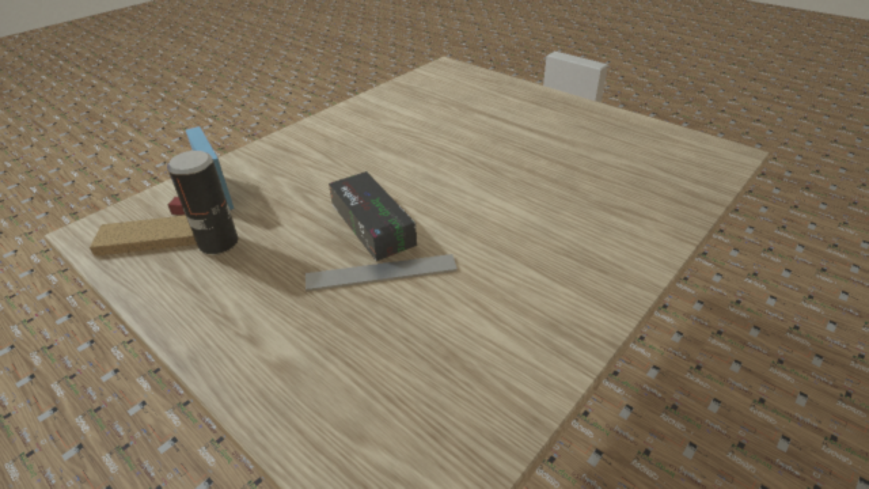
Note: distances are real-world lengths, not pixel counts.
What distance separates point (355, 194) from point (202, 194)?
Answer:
About 19.7cm.
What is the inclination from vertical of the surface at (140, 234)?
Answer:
About 89°.
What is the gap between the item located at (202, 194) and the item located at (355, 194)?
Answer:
About 14.1cm.
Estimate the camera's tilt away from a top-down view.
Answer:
About 50°.
